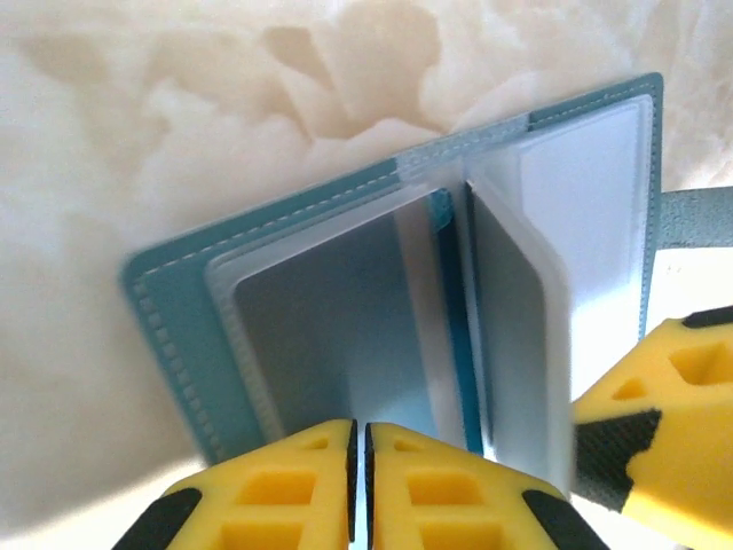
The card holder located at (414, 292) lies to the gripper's right.
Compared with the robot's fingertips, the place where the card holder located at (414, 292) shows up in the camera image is higher.
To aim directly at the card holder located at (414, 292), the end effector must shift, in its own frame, up.
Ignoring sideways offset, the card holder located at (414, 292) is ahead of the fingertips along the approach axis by 25 mm.
